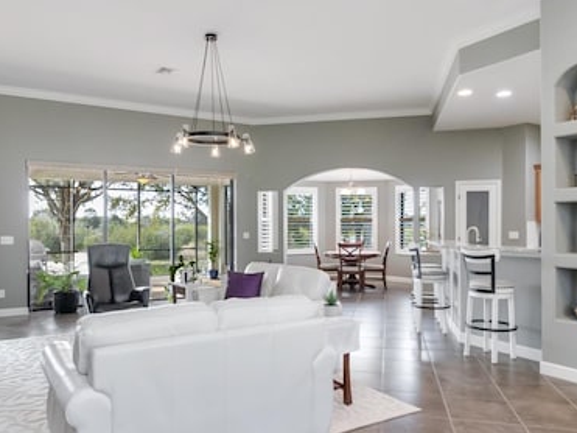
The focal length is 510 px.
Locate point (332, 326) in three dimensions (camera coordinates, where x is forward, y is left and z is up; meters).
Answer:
(3.44, -0.29, -0.75)

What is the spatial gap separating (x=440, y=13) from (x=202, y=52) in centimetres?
260

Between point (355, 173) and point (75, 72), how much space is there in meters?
7.36

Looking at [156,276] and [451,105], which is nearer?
[451,105]

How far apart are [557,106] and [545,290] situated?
5.12 feet

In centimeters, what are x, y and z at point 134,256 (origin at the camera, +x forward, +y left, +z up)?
(803, 248, -65)

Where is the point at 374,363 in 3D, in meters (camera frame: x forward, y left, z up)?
(4.89, -0.83, -1.44)

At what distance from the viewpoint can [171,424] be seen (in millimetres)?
2346

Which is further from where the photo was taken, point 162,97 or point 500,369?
point 162,97

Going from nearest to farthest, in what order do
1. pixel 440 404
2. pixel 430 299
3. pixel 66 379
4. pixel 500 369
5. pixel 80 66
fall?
pixel 66 379, pixel 440 404, pixel 500 369, pixel 80 66, pixel 430 299

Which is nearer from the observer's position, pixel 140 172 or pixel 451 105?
pixel 451 105

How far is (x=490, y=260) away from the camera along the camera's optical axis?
4.89 m

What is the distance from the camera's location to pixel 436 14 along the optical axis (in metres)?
4.99

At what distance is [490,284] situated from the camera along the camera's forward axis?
194 inches

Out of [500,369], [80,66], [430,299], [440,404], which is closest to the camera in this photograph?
[440,404]

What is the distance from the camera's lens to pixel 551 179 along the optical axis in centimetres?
443

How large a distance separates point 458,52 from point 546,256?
260cm

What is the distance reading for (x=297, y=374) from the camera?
9.13 ft

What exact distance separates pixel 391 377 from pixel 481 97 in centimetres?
397

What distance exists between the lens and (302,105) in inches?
336

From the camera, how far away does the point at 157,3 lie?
4600mm

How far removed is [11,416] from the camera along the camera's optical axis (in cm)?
339

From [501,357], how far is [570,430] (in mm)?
1851
